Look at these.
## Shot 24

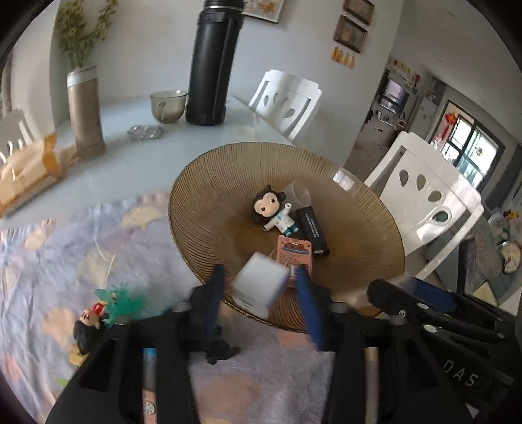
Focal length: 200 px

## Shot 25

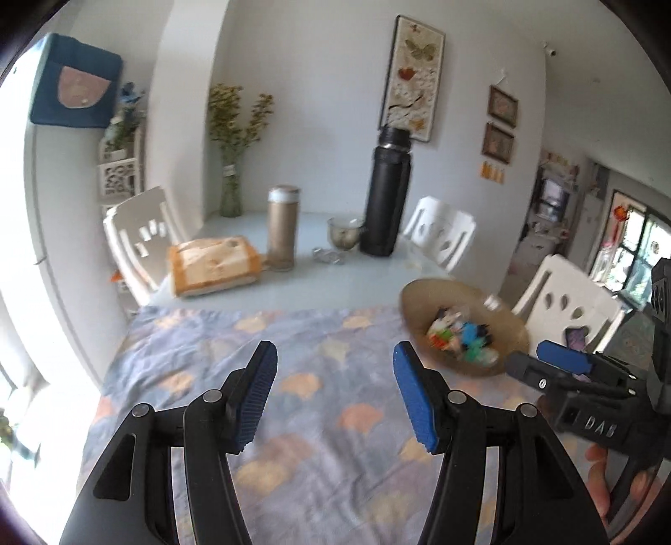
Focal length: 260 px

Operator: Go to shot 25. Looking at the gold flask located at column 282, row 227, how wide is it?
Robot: 6.7 cm.
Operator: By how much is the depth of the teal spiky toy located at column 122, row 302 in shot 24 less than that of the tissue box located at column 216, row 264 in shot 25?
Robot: 34.3 cm.
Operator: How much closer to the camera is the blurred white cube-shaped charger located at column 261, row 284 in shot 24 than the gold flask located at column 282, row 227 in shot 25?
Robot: 47.2 cm.
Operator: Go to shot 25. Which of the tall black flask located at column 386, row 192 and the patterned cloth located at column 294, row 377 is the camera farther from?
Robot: The tall black flask.
